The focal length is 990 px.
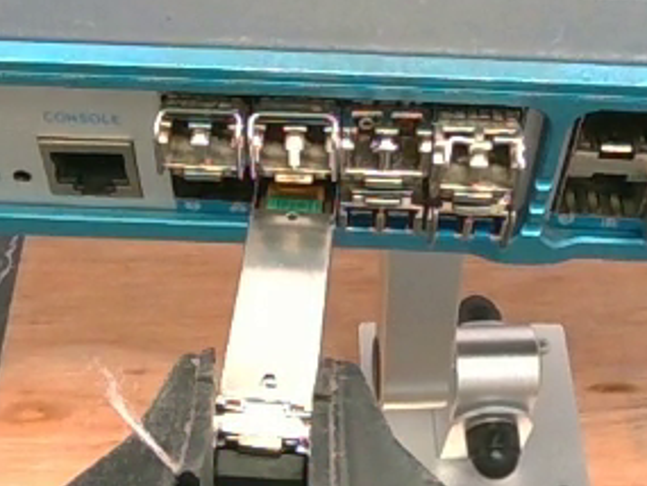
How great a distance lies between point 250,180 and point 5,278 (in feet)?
1.215

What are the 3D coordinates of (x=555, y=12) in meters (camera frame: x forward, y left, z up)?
(0.155, -0.036, 0.036)

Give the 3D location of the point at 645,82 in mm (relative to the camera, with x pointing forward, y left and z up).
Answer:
(145, -47, 23)

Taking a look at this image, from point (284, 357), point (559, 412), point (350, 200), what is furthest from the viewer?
point (559, 412)

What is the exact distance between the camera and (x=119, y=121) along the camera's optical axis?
0.518ft

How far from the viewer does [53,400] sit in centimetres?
45.2

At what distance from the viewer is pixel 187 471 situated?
0.097 meters

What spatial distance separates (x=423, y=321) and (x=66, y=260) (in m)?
0.210

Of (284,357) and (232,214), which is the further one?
(232,214)

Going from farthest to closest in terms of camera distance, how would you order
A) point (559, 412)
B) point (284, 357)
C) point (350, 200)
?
point (559, 412) > point (350, 200) > point (284, 357)

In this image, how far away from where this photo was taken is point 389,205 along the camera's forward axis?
16.0cm

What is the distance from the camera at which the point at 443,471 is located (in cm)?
43.5

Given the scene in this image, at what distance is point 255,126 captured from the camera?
14.9cm

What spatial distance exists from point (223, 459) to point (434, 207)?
5.6cm

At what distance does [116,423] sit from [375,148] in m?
0.324

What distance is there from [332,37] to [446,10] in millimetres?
19

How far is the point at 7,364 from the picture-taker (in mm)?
462

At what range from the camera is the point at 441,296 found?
0.363 meters

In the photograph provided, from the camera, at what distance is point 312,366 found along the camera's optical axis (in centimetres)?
13.9

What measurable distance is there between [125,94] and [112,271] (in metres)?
0.350

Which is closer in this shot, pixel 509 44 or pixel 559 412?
pixel 509 44

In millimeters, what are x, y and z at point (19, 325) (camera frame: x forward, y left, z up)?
(475, 147, -40)

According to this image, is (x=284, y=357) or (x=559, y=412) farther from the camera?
(x=559, y=412)
